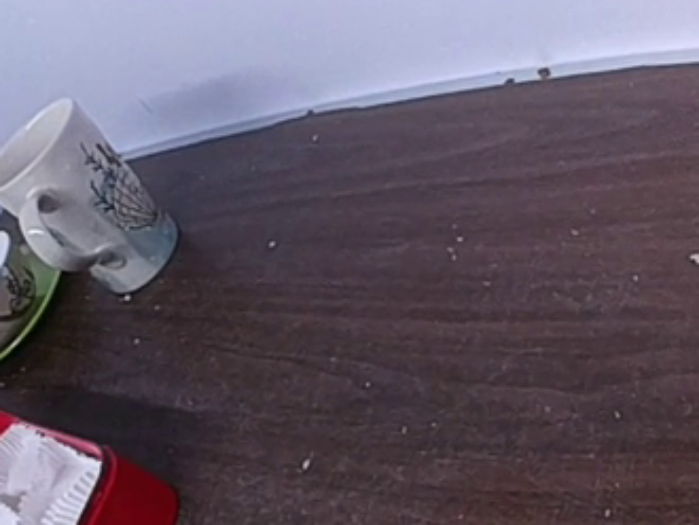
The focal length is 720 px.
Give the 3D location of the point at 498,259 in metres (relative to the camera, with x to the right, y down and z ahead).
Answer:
(0.082, -0.002, 0.389)

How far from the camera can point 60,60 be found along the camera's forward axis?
67.8 cm

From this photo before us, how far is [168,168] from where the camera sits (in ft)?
2.151

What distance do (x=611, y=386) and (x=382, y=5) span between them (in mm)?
332

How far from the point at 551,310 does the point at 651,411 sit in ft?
0.258

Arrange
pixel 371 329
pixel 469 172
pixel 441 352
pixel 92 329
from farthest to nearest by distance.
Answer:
pixel 92 329 > pixel 469 172 > pixel 371 329 > pixel 441 352

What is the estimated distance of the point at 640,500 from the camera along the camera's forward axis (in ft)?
0.876

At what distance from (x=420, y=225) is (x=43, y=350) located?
34.3cm

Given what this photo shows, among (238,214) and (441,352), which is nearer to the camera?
(441,352)

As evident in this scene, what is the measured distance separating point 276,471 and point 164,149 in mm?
410

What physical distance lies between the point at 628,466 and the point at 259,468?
0.196 m

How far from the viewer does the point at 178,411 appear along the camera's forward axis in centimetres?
43.8

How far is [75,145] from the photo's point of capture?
47.5cm

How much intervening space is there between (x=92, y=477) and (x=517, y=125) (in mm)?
344

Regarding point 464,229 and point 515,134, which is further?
point 515,134

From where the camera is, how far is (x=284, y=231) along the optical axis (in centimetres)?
49.9

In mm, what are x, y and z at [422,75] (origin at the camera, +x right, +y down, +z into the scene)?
(55, -146, 545)

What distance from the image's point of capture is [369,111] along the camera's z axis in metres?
0.546

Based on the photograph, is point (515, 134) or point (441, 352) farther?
point (515, 134)

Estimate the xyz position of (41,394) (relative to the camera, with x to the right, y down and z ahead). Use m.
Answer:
(-0.247, 0.100, 0.531)

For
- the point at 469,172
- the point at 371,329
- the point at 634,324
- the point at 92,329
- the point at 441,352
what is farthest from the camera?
the point at 92,329

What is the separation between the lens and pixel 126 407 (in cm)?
46.7

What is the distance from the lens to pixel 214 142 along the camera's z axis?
0.639 m
